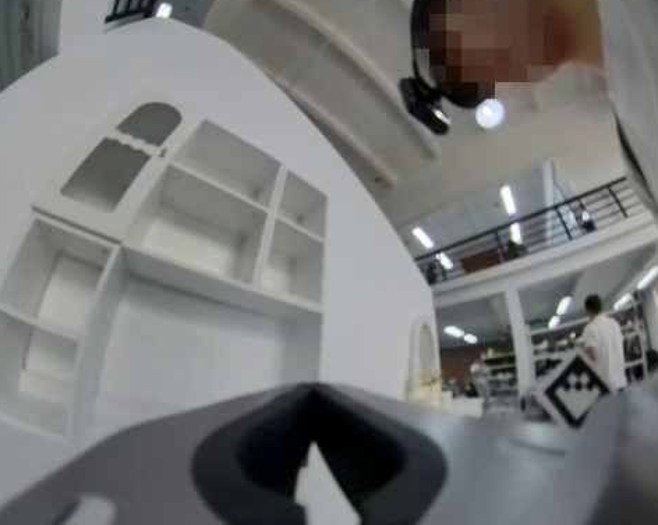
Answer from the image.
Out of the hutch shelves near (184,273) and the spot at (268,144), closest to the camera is the hutch shelves near (184,273).
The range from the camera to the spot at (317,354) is 2.3 feet.
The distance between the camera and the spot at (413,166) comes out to 18.5 feet.
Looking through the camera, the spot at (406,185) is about 20.2 feet away.
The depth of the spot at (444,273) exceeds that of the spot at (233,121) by 11.6 feet.
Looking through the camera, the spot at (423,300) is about 7.3 feet away.
